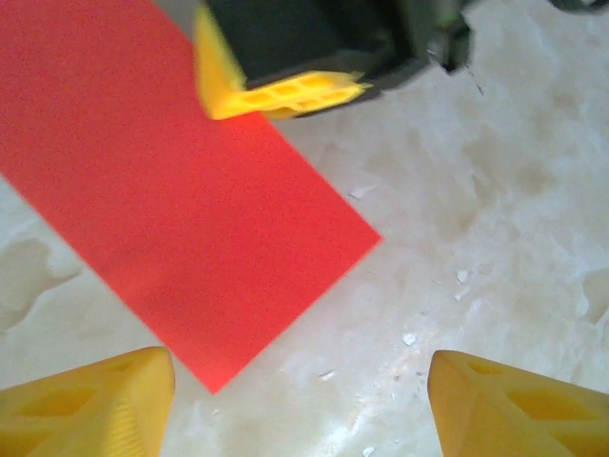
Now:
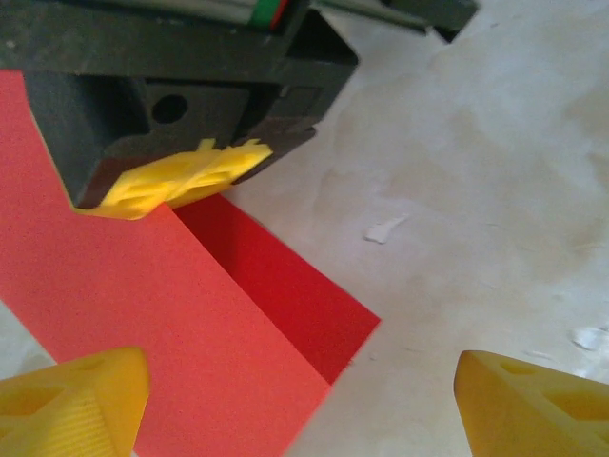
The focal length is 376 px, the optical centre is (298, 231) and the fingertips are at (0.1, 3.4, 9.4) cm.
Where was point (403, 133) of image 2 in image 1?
[379, 134]
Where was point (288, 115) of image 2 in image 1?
[397, 79]
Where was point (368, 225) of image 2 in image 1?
[352, 186]
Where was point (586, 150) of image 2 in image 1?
[471, 173]
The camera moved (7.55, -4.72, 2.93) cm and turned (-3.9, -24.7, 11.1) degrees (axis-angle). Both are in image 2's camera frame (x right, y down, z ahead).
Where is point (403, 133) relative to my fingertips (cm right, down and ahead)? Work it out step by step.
In image 1: (379, 134)
Lens distortion: small
Without the rotation = (379, 134) rotated by (3.9, 24.7, -11.1) degrees = (553, 47)
Shift in x = 553 - 403 = 150 px
Pixels from centre = 553 - 298 = 255 px
Depth = (focal length × move right - pixels from centre × move ahead) / shift = (376 × 7.55 - 255 × 2.93) / 150 = (2838.8 - 747.15) / 150 = 2091.65 / 150 = 13.9 cm
Right of the camera = (x - centre x) × depth / focal length = (403 - 298) × 13.9 / 376 = 3.9 cm
Down from the camera = (y - centre y) × depth / focal length = (133 - 231) × 13.9 / 376 = -3.6 cm
From the fingertips = (right, down, depth) - fingertips = (3.9, -3.6, 13.9) - (0.1, 3.4, 9.4) = (3.8, -7.0, 4.5) cm
Between the fingers? no
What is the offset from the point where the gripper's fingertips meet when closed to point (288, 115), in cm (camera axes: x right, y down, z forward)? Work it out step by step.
In image 1: (397, 79)
Lens distortion: small
Without the rotation = (397, 79) rotated by (3.9, 24.7, -11.1) degrees = (567, -31)
Shift in x = 567 - 288 = 279 px
Pixels from centre = 567 - 298 = 269 px
Depth = (focal length × move right - pixels from centre × move ahead) / shift = (376 × 7.55 - 269 × 2.93) / 279 = (2838.8 - 788.17) / 279 = 2050.63 / 279 = 7.3 cm
Right of the camera = (x - centre x) × depth / focal length = (288 - 298) × 7.3 / 376 = -0.2 cm
Down from the camera = (y - centre y) × depth / focal length = (115 - 231) × 7.3 / 376 = -2.3 cm
From the fingertips = (right, down, depth) - fingertips = (-0.2, -2.3, 7.3) - (0.1, 3.4, 9.4) = (-0.3, -5.7, -2.1) cm
Between the fingers? no
